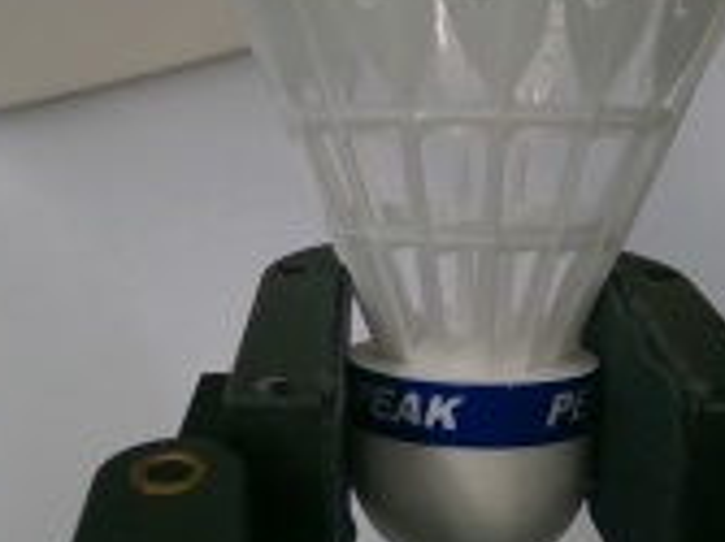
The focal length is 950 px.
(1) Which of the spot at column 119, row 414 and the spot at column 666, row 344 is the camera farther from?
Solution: The spot at column 119, row 414
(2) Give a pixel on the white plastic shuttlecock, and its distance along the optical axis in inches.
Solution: column 488, row 58, 2.9 inches
